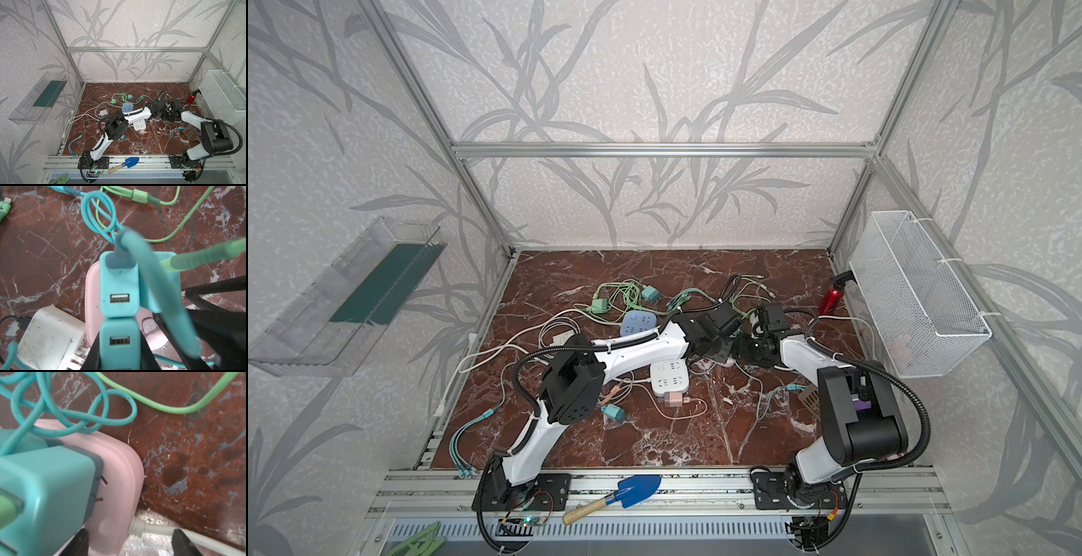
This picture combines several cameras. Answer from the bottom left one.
Prompt: What horizontal-and-vertical displacement aligns the gripper with the pink socket at <119, 468>?
(a) 0.4 centimetres left, 4.2 centimetres up
(b) 0.4 centimetres left, 4.2 centimetres down
Response: a

Prompt: How much more must the gripper move forward for its fingers to be level with the pink socket at <119, 468>?
Response: 1.0 centimetres.

